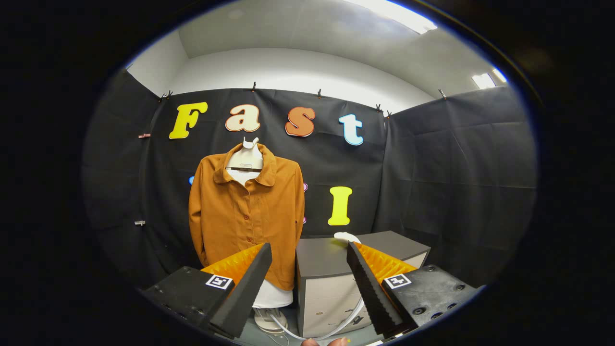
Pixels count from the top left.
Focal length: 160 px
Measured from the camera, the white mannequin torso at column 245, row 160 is 525 millimeters away.
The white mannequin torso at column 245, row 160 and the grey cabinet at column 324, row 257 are 483 millimeters apart.
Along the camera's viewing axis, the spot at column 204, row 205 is 453 millimeters out.
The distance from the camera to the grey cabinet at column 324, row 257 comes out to 487 millimeters.
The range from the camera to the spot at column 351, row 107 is 1107 millimeters.
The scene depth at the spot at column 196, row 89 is 771 millimeters.
